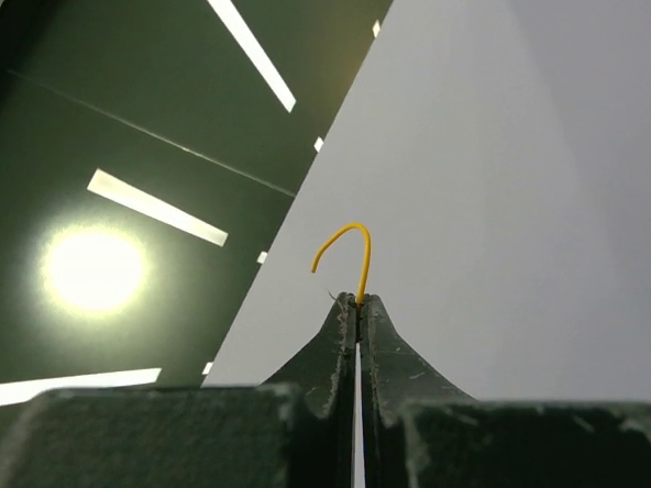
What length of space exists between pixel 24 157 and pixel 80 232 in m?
0.22

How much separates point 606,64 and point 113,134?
1.00 meters

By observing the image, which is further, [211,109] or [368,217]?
[211,109]

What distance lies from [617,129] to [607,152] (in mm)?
42

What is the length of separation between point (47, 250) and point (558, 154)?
3.419 feet

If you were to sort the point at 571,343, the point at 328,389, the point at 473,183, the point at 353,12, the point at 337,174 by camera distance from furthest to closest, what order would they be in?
the point at 353,12, the point at 337,174, the point at 473,183, the point at 571,343, the point at 328,389

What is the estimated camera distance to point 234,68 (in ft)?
3.56

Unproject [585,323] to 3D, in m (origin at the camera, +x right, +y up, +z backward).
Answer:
(0.400, -0.123, -0.699)

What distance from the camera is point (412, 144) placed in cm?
80.1

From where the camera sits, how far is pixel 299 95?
1056mm

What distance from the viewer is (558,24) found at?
77.2 cm

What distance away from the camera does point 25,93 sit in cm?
111.8

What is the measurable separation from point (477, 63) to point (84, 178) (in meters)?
0.86

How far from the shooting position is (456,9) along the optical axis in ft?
2.68

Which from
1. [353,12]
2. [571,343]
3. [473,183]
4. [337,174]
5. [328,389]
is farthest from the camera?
[353,12]

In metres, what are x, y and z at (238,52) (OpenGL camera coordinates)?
(-0.196, 0.435, -1.088)

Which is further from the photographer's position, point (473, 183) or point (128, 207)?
point (128, 207)

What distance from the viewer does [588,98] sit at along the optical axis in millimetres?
744

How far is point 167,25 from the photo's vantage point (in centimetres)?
112.0

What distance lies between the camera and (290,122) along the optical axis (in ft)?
3.46

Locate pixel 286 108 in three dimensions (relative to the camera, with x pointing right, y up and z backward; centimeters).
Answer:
(-8.4, 30.0, -105.8)

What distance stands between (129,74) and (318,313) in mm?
742
